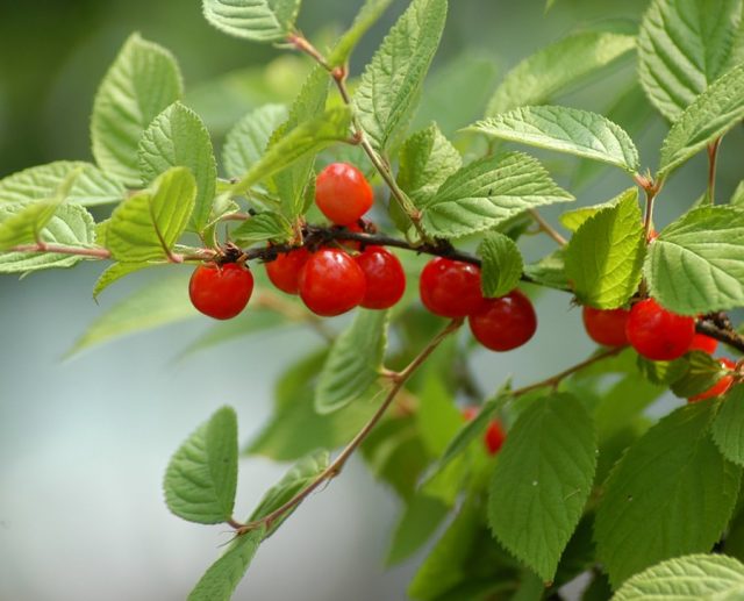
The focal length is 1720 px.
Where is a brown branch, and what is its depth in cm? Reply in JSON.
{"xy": [356, 438], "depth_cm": 32.9}
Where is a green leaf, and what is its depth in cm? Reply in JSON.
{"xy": [542, 480], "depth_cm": 32.9}
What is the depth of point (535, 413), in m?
0.341
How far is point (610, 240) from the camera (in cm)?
30.7
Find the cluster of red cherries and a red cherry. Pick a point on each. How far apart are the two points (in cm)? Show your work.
Cluster of red cherries: pixel (364, 274), depth ≈ 32.4 cm
Red cherry: pixel (331, 283), depth ≈ 30.9 cm
Gap in the image plane ≈ 0.6 cm
Depth gap = 32.4 − 30.9 = 1.5 cm
Straight-line distance = √(gap in the image plane² + depth gap²) = √(0.6² + 1.5²) = 1.6 cm
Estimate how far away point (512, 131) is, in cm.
29.9
